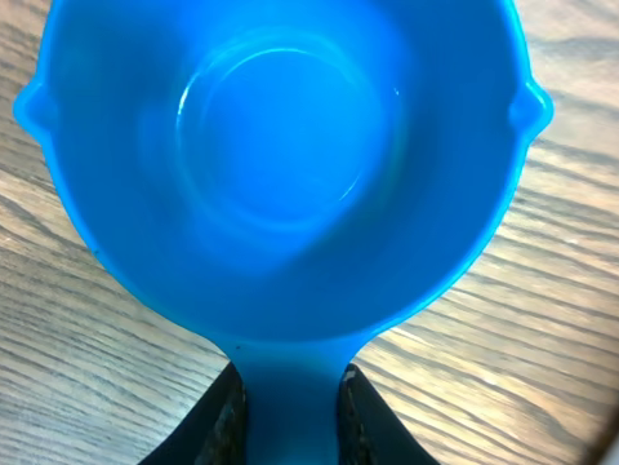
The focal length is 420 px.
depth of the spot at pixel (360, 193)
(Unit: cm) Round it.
11 cm.
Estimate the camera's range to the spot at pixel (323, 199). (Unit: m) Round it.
0.11 m.
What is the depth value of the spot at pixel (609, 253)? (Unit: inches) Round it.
6 in.
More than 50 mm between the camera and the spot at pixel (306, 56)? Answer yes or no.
Yes.
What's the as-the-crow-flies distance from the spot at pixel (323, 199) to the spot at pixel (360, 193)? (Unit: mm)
10 mm.
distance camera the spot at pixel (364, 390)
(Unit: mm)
77 mm.
